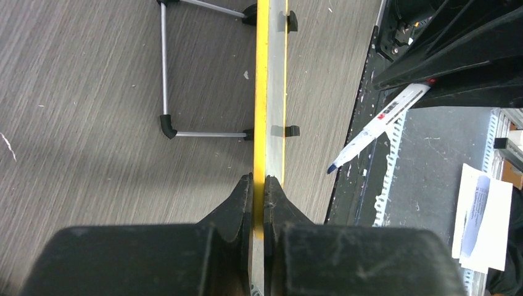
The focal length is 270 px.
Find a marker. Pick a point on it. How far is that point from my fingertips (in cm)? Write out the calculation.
Where the fingertips would meet: at (256, 181), depth ≈ 14.9 cm
Marker: at (416, 89), depth ≈ 16.2 cm
Ahead = object depth - fingertip depth = 16.2 - 14.9 = 1.3 cm
Right of the fingertips ≈ 9.8 cm
Down from the fingertips ≈ -5.5 cm
Total distance = √(ahead² + right² + down²) = √(1.3² + 9.8² + (-5.5)²) = 11.3 cm
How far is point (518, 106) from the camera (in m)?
0.134
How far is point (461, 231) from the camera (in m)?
0.590
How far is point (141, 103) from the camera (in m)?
0.274
